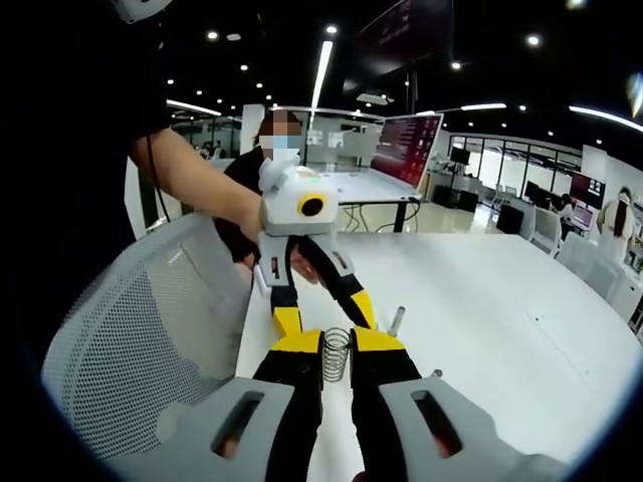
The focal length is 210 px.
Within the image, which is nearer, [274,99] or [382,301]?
[382,301]

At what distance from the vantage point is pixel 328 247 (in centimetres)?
23.2

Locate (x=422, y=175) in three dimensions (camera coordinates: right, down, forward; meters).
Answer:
(0.244, -0.162, 0.511)

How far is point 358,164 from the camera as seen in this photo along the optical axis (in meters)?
5.350

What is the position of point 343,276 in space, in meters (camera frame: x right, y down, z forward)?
(0.013, 0.041, 0.215)

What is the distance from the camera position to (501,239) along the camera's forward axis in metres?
0.749

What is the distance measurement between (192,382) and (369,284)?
361 mm

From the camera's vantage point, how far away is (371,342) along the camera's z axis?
0.294 ft

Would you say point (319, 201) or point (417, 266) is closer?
point (319, 201)

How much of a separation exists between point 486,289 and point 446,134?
6449mm

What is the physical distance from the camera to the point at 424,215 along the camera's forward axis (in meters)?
3.880

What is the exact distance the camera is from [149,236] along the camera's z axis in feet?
0.619

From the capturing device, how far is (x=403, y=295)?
39.5 centimetres

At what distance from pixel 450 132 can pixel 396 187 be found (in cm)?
631.5

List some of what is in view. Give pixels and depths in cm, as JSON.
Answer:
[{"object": "spring", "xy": [337, 353], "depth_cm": 11.1}]

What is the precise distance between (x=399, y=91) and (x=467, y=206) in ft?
10.886

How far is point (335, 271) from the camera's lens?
217mm

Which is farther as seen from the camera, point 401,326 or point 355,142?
point 355,142
